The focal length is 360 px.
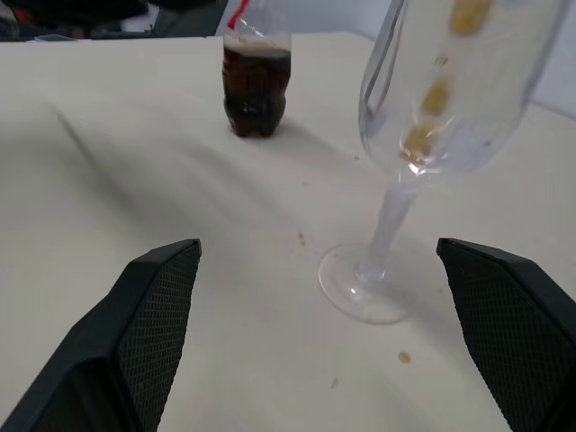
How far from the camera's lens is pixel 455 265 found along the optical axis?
9.5 cm

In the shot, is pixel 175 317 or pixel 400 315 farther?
pixel 400 315

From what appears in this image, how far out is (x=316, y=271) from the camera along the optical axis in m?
0.237

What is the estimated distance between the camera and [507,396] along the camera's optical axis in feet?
0.235

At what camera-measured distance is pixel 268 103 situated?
35.2 centimetres

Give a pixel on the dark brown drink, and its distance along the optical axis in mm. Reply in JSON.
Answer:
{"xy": [256, 85], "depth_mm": 339}

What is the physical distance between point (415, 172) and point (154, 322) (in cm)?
13.3

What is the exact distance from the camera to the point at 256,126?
0.363m

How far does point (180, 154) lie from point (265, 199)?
98 millimetres

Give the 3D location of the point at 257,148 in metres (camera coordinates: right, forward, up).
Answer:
(-0.025, 0.352, 0.066)

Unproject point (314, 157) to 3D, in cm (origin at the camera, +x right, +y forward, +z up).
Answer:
(3.2, 35.3, 5.9)

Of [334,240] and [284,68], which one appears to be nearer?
[334,240]

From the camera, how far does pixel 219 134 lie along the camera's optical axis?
364mm

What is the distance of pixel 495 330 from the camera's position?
0.076 metres

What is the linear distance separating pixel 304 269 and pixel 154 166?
16.3 cm

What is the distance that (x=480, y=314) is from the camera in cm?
8.2

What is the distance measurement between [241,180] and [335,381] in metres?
0.182

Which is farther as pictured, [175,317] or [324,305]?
[324,305]
